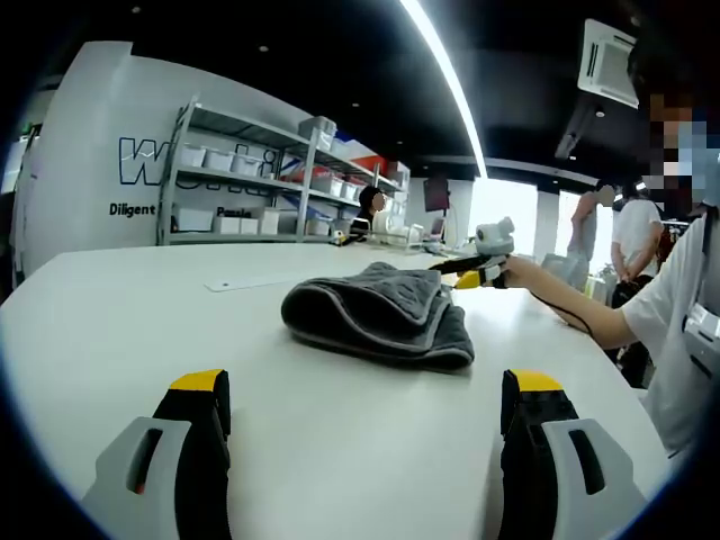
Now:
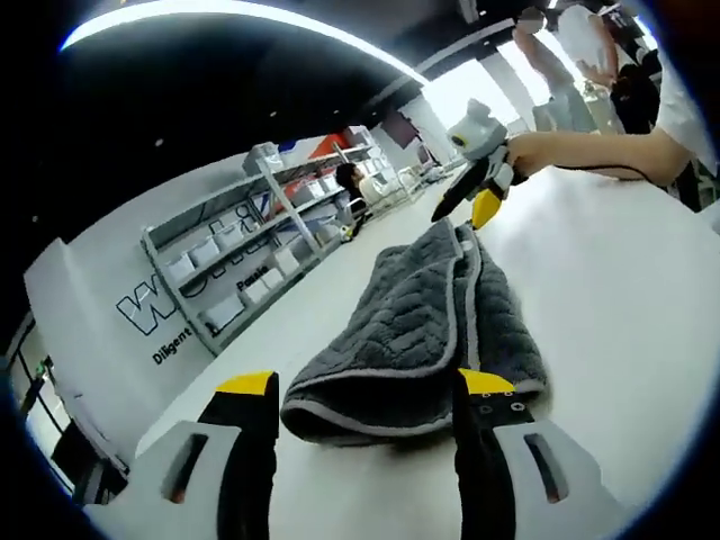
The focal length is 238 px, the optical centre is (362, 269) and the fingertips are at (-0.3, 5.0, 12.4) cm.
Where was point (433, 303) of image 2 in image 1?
[419, 297]
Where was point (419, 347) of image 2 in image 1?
[409, 305]
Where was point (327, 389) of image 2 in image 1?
[346, 292]
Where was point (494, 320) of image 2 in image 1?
[451, 323]
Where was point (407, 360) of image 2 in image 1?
[403, 306]
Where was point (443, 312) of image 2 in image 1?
[423, 305]
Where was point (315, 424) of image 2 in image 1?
[316, 312]
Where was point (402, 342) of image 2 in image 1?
[401, 298]
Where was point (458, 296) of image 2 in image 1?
[434, 304]
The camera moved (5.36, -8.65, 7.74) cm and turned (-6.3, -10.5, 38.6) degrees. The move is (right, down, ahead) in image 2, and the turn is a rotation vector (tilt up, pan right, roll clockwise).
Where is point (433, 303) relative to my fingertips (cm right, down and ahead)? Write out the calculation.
Match in image 1: (419, 297)
Lens distortion: small
Without the rotation = (419, 297) rotated by (6.3, 10.5, -38.6) degrees = (461, 214)
Shift in y = 214 − 303 = -89 px
Pixels from centre = 214 − 269 = -55 px
Depth = (focal length × move down − pixels from centre × move ahead) / shift = (238 × (-8.65) − (-55) × 7.74) / (-89) = (-2058.7 − (-425.7)) / (-89) = -1633 / (-89) = 18.3 cm
Right of the camera ≈ 5.7 cm
Down from the camera ≈ 2.7 cm
From the fingertips = (right, down, depth) − fingertips = (5.7, 2.7, 18.3) − (-0.3, 5.0, 12.4) = (6.0, -2.3, 5.9) cm
If I closed now, would that point be between the fingertips? no
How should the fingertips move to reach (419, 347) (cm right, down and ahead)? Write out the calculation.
Match in image 1: (409, 305)
Lens distortion: small
Without the rotation = (409, 305) rotated by (6.3, 10.5, -38.6) degrees = (458, 228)
Shift in y = 228 − 347 = -119 px
Pixels from centre = 228 − 269 = -41 px
Depth = (focal length × move down − pixels from centre × move ahead) / shift = (238 × (-8.65) − (-41) × 7.74) / (-119) = (-2058.7 − (-317.34)) / (-119) = -1741.36 / (-119) = 14.6 cm
Right of the camera ≈ 3.7 cm
Down from the camera ≈ 5.1 cm
From the fingertips = (right, down, depth) − fingertips = (3.7, 5.1, 14.6) − (-0.3, 5.0, 12.4) = (4.0, 0.1, 2.2) cm
If I closed now, would that point be between the fingertips? no
